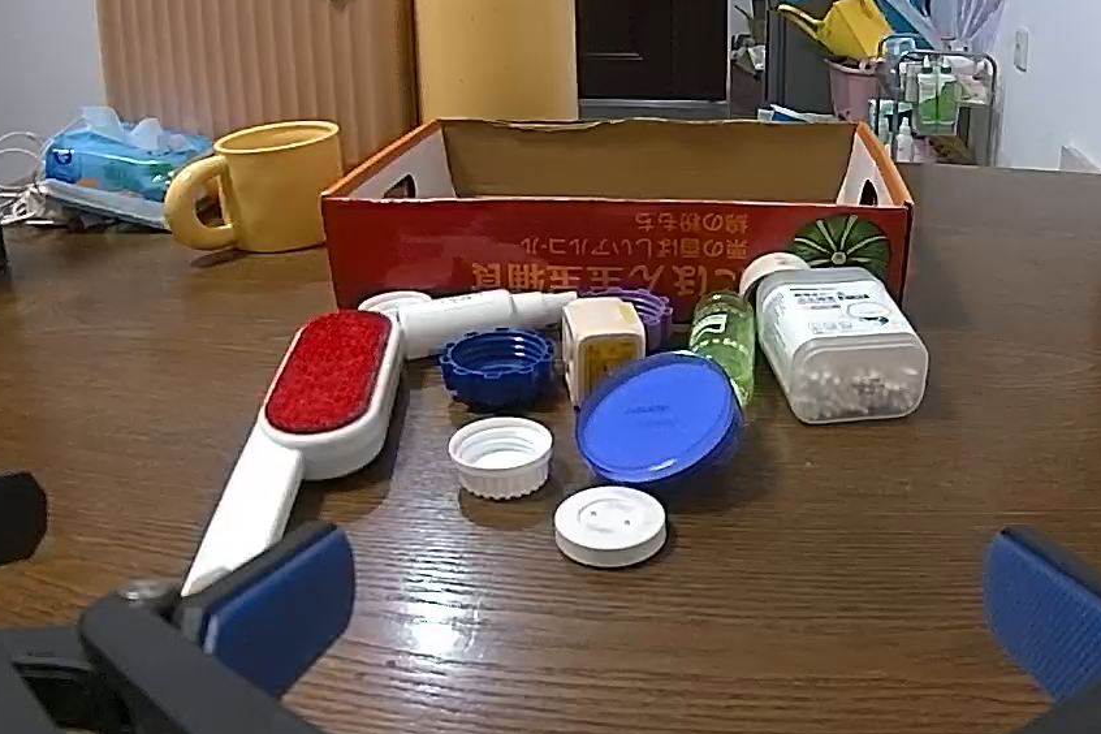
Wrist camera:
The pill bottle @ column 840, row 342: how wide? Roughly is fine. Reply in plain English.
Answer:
The real width of the pill bottle @ column 840, row 342 is roughly 7 centimeters.
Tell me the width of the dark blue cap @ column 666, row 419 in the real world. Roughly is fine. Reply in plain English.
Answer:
Width-wise, the dark blue cap @ column 666, row 419 comes in at 7 centimeters.
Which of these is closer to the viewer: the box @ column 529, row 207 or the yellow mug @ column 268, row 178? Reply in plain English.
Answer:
Of the yellow mug @ column 268, row 178 and the box @ column 529, row 207, the one nearer the lens is the box.
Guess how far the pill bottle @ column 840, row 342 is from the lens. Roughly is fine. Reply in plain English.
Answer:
The pill bottle @ column 840, row 342 is at a depth of 42 centimeters.
